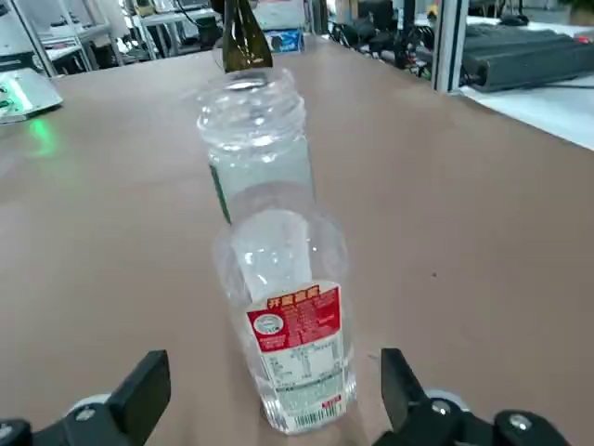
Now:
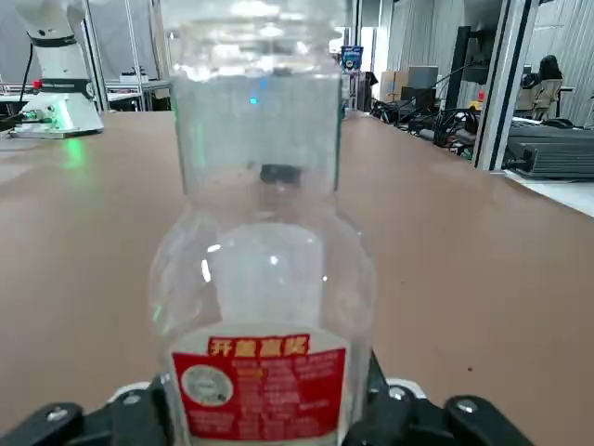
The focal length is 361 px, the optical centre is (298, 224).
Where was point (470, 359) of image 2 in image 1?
[433, 266]
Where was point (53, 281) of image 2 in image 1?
[92, 265]
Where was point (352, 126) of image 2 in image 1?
[312, 55]
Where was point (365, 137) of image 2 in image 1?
[326, 65]
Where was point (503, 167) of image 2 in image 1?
[460, 85]
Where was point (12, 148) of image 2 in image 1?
out of view
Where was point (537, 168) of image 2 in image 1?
[491, 81]
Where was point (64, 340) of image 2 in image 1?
[125, 309]
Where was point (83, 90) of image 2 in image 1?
[31, 64]
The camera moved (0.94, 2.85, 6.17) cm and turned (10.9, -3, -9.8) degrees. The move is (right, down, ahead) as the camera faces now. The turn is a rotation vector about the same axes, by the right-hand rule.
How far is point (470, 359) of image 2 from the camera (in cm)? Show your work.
Same point in image 1: (433, 266)
Lens distortion: small
Corrected for the turn = (433, 266) rotated by (-10.9, 3, 9.8) degrees = (446, 366)
Shift in x = 446 - 470 = -24 px
Pixels from centre = 446 - 298 = 148 px
Depth = (focal length · move right - pixels from centre · move ahead) / shift = (361 · 0.94 - 148 · 6.17) / (-24) = (339.34 - 913.16) / (-24) = -573.82 / (-24) = 23.9 cm
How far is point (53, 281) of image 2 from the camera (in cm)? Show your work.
Same point in image 1: (92, 265)
Lens distortion: small
Corrected for the turn = (92, 265) rotated by (-10.9, 3, 9.8) degrees = (101, 299)
Shift in x = 101 - 53 = 48 px
Pixels from centre = 101 - 298 = -197 px
Depth = (focal length · move right - pixels from centre · move ahead) / shift = (361 · 0.94 - (-197) · 6.17) / 48 = (339.34 - (-1215.49)) / 48 = 1554.83 / 48 = 32.4 cm
